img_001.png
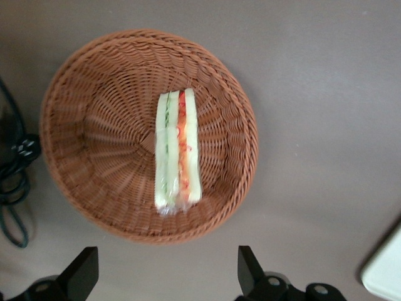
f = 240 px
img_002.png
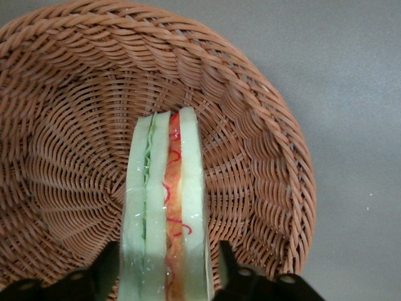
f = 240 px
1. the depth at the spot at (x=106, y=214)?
Approximately 22.9 centimetres
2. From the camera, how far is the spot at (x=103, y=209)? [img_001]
Approximately 37.0 centimetres
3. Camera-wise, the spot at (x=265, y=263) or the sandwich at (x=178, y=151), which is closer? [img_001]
The sandwich at (x=178, y=151)
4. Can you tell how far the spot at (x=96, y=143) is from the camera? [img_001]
Approximately 36.7 centimetres
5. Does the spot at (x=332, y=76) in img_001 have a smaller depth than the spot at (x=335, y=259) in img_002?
No
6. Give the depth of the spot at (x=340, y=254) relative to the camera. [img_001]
Approximately 40.4 centimetres
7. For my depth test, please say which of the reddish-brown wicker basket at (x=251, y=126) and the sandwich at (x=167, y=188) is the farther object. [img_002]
The reddish-brown wicker basket
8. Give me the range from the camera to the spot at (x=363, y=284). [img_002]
Approximately 23.6 centimetres
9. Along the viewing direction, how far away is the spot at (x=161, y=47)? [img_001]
Approximately 29.0 centimetres
